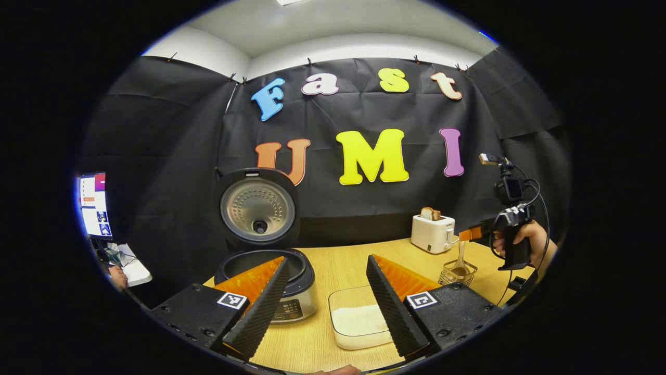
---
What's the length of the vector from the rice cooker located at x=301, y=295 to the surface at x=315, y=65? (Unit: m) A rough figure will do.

1.28

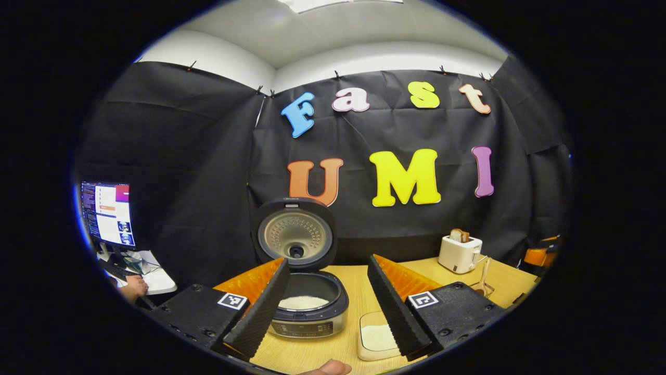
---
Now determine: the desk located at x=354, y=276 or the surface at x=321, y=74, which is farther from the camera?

surface at x=321, y=74

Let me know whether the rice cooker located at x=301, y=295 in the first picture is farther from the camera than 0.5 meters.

no

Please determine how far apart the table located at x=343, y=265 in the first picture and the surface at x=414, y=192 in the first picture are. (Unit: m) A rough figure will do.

0.48

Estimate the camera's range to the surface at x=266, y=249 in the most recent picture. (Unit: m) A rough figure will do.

0.38

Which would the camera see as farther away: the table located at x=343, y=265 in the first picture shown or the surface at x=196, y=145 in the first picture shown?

surface at x=196, y=145 in the first picture shown

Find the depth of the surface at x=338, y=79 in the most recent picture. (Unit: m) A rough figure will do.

0.86

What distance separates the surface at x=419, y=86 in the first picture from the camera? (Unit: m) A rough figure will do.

0.66

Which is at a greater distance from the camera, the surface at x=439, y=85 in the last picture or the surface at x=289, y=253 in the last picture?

surface at x=439, y=85 in the last picture

